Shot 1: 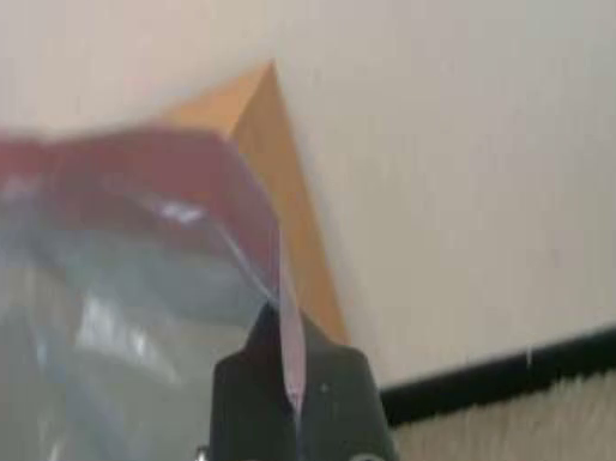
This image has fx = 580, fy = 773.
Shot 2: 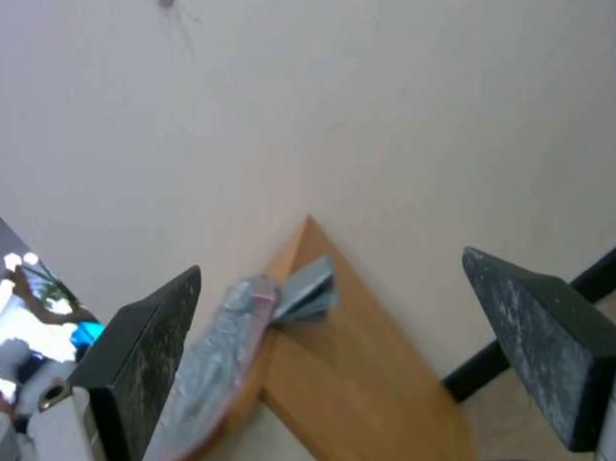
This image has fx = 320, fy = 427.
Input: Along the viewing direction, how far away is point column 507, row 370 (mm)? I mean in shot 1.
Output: around 831 mm
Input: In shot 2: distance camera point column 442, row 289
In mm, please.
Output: around 608 mm
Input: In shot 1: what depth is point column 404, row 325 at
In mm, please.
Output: around 823 mm
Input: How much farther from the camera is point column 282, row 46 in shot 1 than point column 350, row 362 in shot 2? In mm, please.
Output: 284 mm
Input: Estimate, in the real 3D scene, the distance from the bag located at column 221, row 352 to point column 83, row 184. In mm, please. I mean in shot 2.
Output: around 512 mm
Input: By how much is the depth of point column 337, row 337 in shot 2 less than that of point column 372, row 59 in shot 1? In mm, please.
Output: 273 mm
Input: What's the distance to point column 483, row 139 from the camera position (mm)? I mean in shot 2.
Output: around 520 mm
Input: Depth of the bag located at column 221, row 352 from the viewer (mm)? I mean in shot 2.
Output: around 347 mm
